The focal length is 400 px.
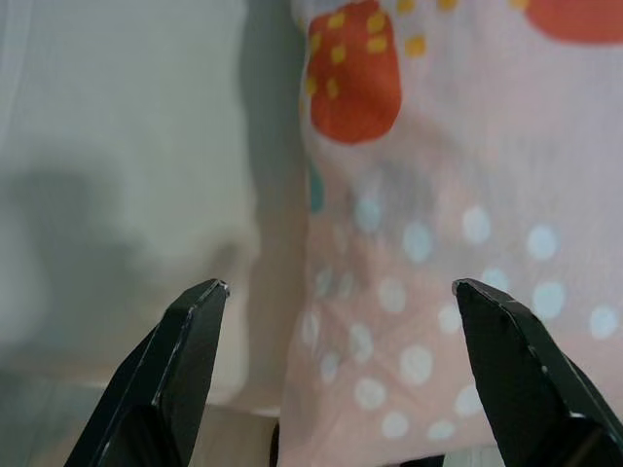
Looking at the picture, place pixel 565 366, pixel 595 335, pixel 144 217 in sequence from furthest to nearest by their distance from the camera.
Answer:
pixel 144 217 → pixel 595 335 → pixel 565 366

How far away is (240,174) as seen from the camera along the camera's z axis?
0.947 feet

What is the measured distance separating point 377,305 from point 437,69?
10.7 centimetres

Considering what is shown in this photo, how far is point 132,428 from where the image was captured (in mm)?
67

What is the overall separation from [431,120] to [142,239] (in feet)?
0.68

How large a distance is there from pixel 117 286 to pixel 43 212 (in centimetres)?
7.3

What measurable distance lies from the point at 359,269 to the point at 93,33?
27.6cm

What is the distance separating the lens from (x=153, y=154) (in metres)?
0.28

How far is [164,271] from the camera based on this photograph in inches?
10.71

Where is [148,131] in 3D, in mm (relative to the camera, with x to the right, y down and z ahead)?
(-124, -73, 288)

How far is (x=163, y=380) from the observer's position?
7.1cm

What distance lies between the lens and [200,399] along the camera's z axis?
0.292 feet

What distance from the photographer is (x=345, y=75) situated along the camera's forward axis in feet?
0.63

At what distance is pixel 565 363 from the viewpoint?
0.07 meters

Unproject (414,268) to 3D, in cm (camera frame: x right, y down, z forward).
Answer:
(4.2, 1.6, 17.0)

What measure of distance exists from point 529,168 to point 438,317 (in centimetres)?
7.3

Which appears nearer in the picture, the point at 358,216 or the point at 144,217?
the point at 358,216

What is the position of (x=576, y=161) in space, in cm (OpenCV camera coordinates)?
(10.8, -2.9, 16.3)

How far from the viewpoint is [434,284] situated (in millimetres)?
168

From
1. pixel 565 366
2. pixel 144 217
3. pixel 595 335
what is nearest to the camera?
pixel 565 366

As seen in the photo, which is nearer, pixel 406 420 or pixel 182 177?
pixel 406 420

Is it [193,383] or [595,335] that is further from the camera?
[595,335]

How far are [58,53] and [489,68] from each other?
299 millimetres
